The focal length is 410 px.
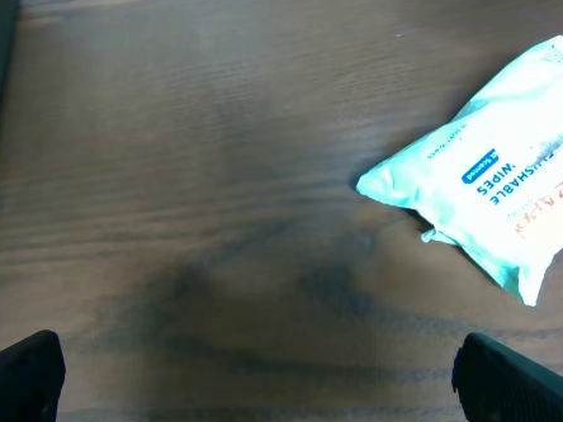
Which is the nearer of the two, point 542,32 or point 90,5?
point 542,32

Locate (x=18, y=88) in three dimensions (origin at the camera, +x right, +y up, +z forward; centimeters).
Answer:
(-16.7, 7.8, 24.8)

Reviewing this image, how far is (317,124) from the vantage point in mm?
223

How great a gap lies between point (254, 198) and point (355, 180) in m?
0.05

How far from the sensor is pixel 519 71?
18.4cm

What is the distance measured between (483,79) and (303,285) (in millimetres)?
147

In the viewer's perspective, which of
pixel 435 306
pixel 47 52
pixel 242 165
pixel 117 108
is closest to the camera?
pixel 435 306

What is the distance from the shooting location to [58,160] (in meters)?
0.23

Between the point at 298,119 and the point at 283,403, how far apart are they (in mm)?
141

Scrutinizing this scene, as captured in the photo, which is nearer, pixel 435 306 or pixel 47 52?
pixel 435 306

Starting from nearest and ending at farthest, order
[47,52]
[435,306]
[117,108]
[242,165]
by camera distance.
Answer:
[435,306] < [242,165] < [117,108] < [47,52]

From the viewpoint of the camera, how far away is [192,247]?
0.20m

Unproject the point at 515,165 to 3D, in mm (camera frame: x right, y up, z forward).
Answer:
(92, 18, 168)

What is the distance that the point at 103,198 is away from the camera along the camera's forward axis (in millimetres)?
215

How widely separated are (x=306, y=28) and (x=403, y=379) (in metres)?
0.20

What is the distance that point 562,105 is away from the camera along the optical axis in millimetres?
174

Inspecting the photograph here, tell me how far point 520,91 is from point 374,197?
75 mm

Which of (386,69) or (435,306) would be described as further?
(386,69)

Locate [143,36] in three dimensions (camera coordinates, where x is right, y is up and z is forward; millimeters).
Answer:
(-88, 112, 257)

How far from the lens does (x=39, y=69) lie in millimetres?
253

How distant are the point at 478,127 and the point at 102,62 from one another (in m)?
0.22

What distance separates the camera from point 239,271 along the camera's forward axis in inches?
7.69

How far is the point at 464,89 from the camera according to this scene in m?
0.22
